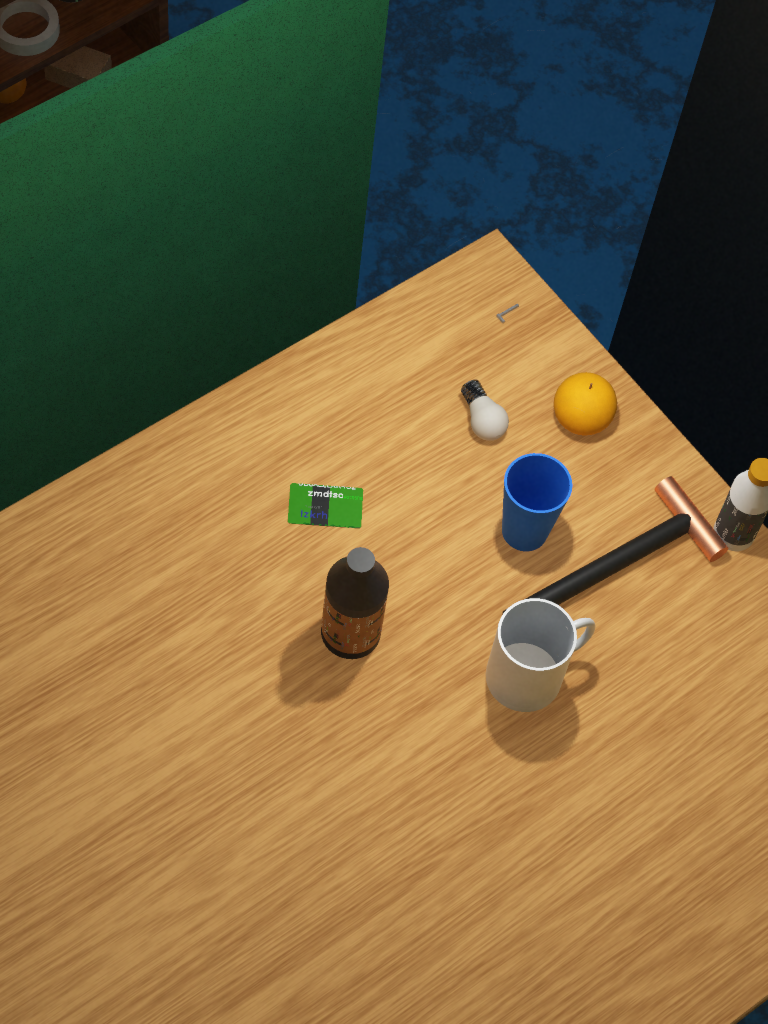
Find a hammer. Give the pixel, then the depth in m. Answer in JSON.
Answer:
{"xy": [643, 545], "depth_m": 2.411}

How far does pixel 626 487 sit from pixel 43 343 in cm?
79.1

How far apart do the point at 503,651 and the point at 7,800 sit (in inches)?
21.87

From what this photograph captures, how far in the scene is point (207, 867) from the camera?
7.258ft

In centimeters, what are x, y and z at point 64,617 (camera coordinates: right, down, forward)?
(-35.9, 11.9, 234.0)

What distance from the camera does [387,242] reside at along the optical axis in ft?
11.061

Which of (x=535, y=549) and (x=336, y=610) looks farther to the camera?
(x=535, y=549)

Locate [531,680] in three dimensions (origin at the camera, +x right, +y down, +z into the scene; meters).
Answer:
(0.160, 0.182, 2.251)

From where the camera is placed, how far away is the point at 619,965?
2.194m

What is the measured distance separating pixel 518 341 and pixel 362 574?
0.495 meters

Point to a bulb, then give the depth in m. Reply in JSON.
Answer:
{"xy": [484, 412], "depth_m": 2.460}

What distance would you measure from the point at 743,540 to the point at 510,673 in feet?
1.166

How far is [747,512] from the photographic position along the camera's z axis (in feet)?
7.758

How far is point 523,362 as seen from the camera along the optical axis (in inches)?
100.43

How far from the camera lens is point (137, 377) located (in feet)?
9.623

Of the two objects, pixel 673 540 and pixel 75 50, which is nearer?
pixel 673 540

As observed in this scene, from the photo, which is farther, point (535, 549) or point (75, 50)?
point (75, 50)

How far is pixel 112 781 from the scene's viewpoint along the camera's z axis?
2251 millimetres

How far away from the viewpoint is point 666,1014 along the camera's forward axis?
2173 mm
